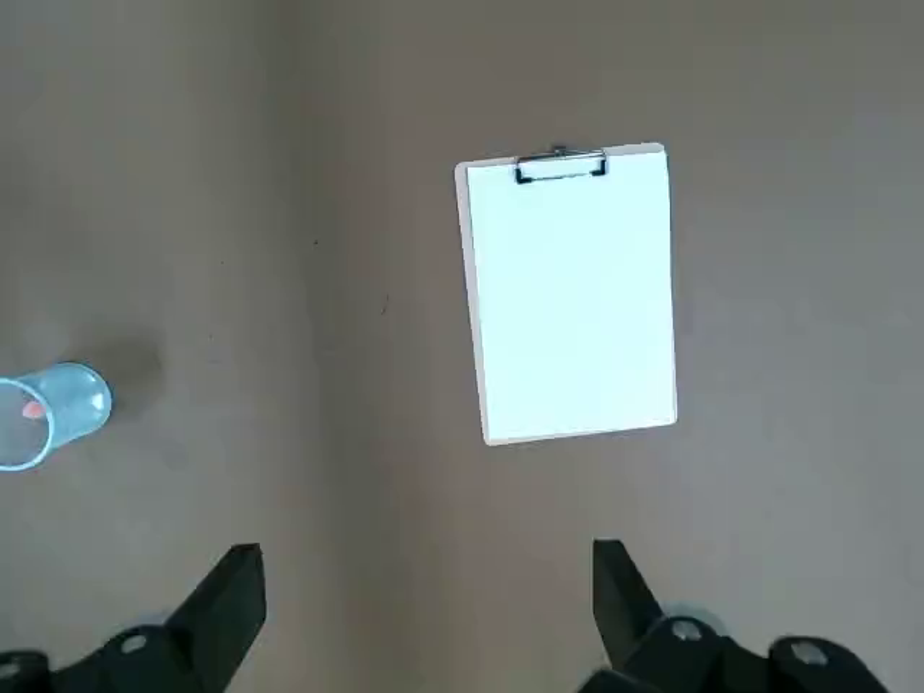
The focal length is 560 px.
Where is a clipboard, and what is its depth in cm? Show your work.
Pixel: (568, 292)
Opposite edges: (559, 149), (589, 433)
Apparent size = sqrt((589 - 559)**2 + (433 - 149)**2) = 286 px
Physical size ~ 31.1 cm
Depth = focal length * physical size / apparent size = 560 * 31.1 / 286 = 60.9 cm
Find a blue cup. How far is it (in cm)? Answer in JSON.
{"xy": [46, 415], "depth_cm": 51.4}
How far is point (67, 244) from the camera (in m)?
0.58
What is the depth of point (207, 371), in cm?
61.0
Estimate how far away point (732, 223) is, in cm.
59.9
